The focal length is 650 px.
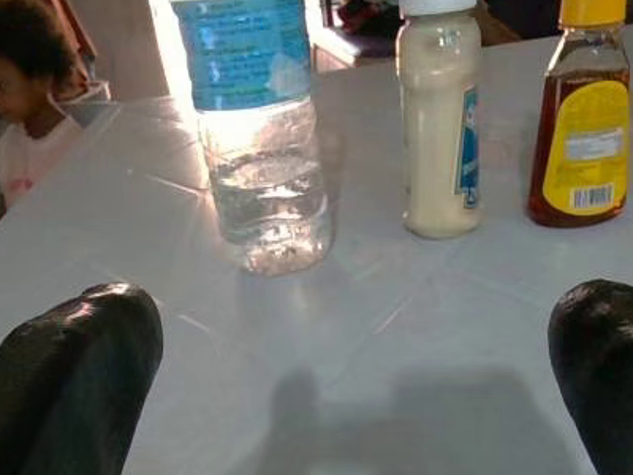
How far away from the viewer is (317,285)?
1.118ft

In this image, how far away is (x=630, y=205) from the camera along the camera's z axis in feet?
1.25

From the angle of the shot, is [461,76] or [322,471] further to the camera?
[461,76]

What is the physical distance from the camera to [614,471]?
81 millimetres

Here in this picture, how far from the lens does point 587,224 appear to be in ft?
1.17

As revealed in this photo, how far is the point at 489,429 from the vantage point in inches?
8.99

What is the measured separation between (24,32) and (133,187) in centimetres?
79.2

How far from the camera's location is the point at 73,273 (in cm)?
39.5

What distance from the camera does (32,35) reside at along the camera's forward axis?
1160 millimetres

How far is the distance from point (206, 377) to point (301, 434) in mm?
60

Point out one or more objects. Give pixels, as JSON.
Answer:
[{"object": "water bottle", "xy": [249, 108]}]

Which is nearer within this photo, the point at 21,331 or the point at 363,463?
the point at 21,331

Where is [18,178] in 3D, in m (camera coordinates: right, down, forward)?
(-0.562, -0.111, 1.225)

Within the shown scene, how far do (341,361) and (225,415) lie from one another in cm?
5.5

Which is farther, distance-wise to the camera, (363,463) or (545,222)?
(545,222)

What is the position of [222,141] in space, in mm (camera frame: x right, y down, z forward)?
(-47, -48, 328)

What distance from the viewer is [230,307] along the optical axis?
0.33 metres

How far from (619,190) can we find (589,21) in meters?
0.09
